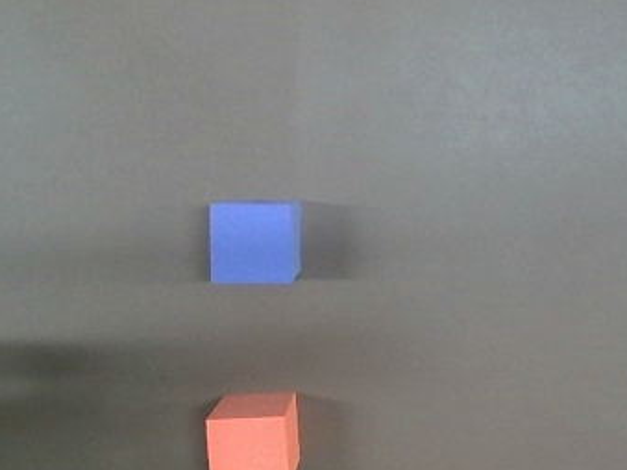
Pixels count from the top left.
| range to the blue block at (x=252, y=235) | 21 inches. |
